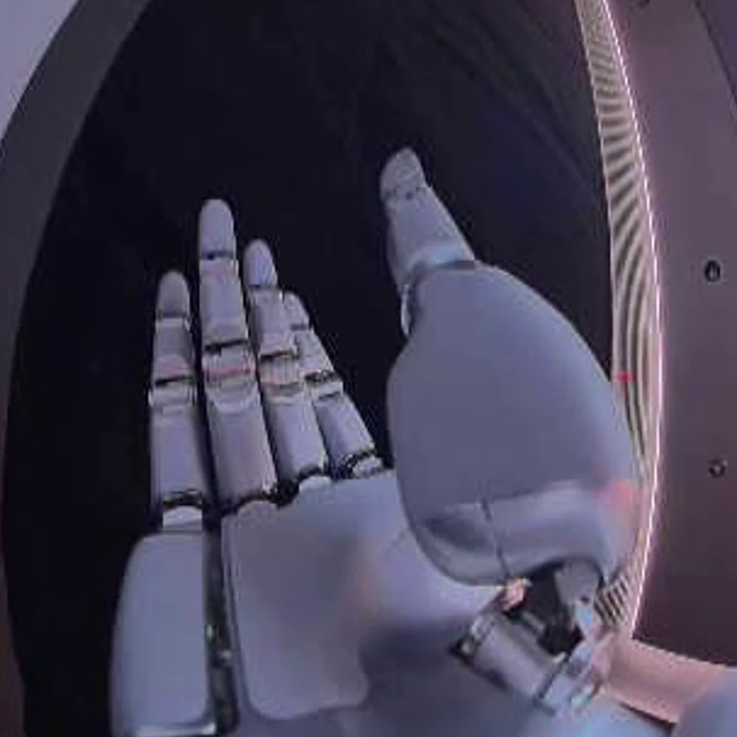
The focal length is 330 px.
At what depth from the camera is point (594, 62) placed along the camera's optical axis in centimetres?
132.1

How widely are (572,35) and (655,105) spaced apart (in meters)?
0.641

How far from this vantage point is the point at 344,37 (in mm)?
680

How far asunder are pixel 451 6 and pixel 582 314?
3.719 feet

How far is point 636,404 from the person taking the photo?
3.876 ft

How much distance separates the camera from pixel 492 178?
937 millimetres

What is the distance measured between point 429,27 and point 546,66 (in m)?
0.756

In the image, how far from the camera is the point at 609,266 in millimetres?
1300

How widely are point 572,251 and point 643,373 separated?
1.958 ft

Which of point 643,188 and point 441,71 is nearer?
point 441,71

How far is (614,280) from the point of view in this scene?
1.271m

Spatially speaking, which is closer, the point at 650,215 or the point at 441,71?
the point at 441,71

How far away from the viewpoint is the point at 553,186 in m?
1.101

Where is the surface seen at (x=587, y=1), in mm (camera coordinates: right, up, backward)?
(1490, 1909, -1275)

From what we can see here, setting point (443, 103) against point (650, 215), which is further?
point (650, 215)

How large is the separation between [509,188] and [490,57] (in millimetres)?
447

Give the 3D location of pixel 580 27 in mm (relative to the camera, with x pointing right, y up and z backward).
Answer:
(1400, 1722, -1344)

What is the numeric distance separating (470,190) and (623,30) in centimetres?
168.5

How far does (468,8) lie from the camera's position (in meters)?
0.884

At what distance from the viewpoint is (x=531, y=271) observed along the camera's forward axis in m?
1.020

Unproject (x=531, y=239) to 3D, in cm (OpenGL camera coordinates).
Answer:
(58.2, 35.1, -103.2)
